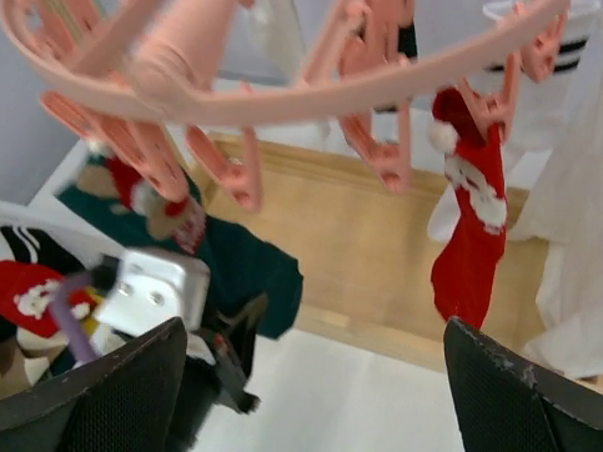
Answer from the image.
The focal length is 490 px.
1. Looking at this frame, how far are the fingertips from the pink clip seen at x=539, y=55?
I estimate 21.0 cm.
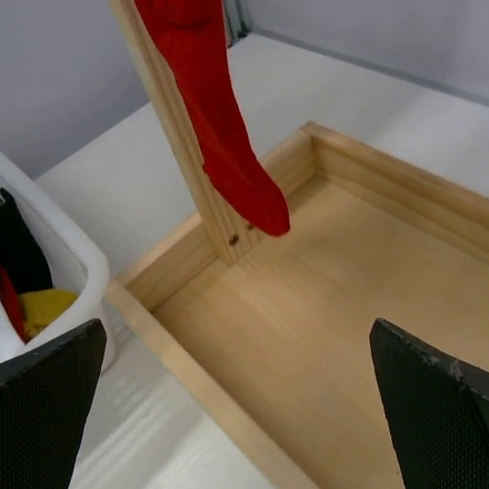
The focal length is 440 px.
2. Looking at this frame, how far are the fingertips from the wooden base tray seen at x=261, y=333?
I estimate 18.3 cm.
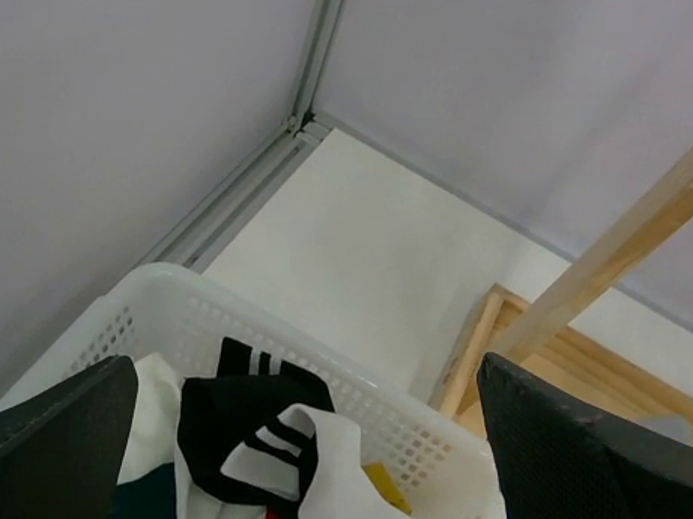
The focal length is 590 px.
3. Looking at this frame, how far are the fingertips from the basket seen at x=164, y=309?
I estimate 36.6 cm.
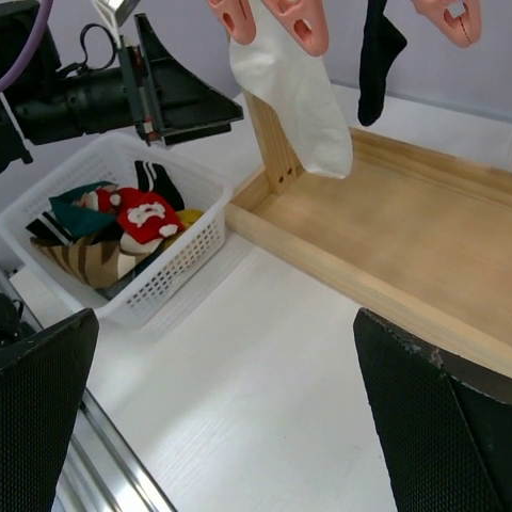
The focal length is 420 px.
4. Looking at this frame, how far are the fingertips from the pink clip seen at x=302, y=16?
I estimate 16.6 cm.
